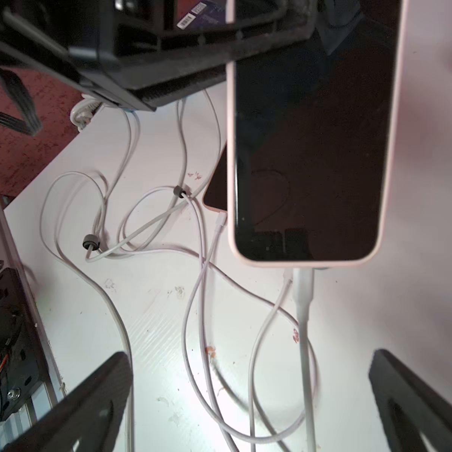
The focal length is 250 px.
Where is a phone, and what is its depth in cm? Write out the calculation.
Pixel: (312, 95)
Opposite edges: (228, 131), (394, 134)
Size in the image = √((394 - 228)² + (134 - 131)²) = 166 px
Real size ≈ 7.3 cm
Distance = focal length × real size / size in the image = 250 × 7.3 / 166 = 11.0 cm
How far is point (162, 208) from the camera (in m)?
0.364
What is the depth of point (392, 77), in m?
0.108
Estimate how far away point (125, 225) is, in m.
0.374
